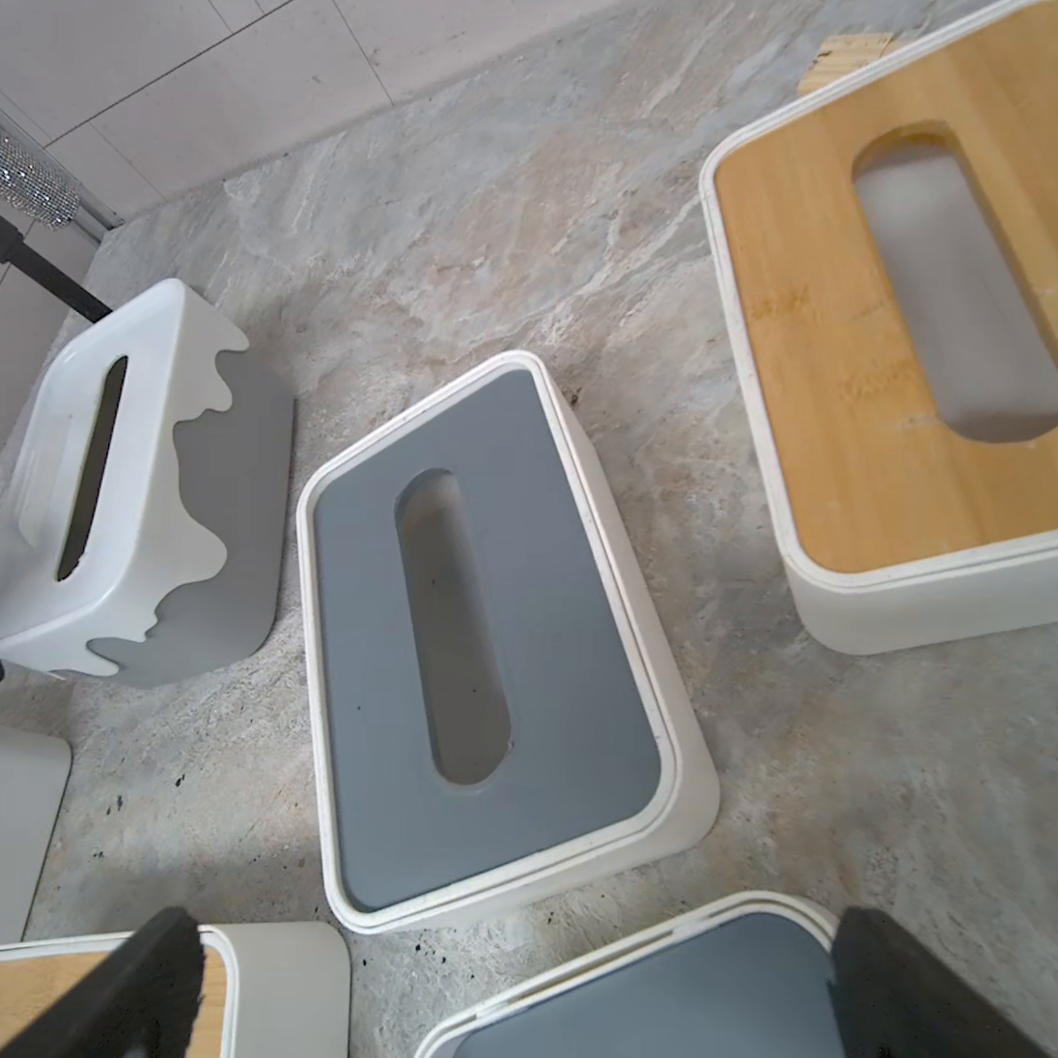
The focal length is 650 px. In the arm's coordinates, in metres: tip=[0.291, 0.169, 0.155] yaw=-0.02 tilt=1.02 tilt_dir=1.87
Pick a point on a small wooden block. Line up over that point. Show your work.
Small wooden block: at (832, 54)
Where the gripper would land: (677, 934)
Error right in the image: about 0.104 m
Error up in the image: about 0.356 m
Image right, in the arm's axes = (cos(yaw), sin(yaw)) = (cos(-0.02), sin(-0.02)) = (1.000, -0.020)
Image up, in the arm's axes = (-sin(yaw), cos(yaw)) = (0.020, 1.000)
Move = error right * image right + error up * image up = 0.104 * (1.000, -0.020) + 0.356 * (0.020, 1.000) = (0.111, 0.354) m
Goal = tip + move = (0.291, 0.169) + (0.111, 0.354) = (0.402, 0.523) m
Distance to move = sqrt(0.111^2 + 0.354^2) = 0.371 m
Already lined up (within 0.02 m)? 0.371 >= 0.02, so no
